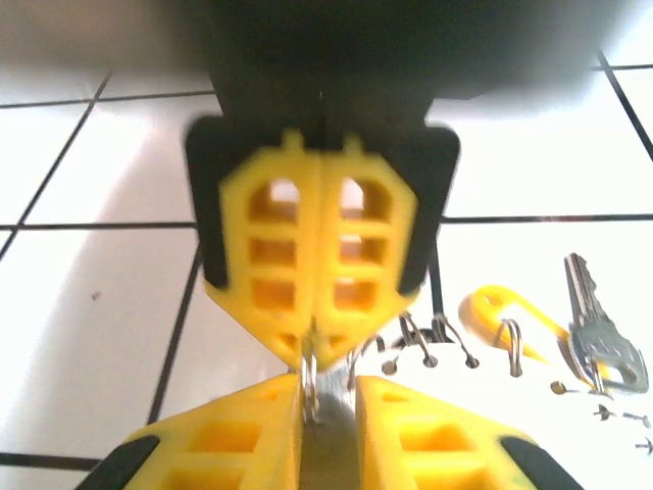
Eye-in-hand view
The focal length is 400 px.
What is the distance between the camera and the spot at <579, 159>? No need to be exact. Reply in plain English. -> The distance from the camera to the spot at <579, 159> is 18 centimeters.
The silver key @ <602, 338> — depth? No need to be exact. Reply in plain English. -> Measured from the camera, the silver key @ <602, 338> is 14 centimeters away.
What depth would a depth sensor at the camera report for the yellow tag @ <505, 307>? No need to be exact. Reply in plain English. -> The camera sees the yellow tag @ <505, 307> at a depth of 15 centimeters.
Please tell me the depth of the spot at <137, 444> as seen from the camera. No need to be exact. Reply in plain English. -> The camera's distance to the spot at <137, 444> comes out to 6 centimeters.
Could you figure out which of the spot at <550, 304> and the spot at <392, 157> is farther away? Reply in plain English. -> Of the pair the spot at <550, 304> and the spot at <392, 157>, the one farther out is the spot at <550, 304>.
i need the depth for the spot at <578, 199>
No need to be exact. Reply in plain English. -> The estimated depth of the spot at <578, 199> from the camera is 17 centimeters.
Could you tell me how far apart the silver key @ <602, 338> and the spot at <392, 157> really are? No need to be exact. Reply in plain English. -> The silver key @ <602, 338> and the spot at <392, 157> sit about 11 centimeters from each other.
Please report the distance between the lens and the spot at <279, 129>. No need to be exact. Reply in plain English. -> The spot at <279, 129> sits 7 centimeters from the camera.
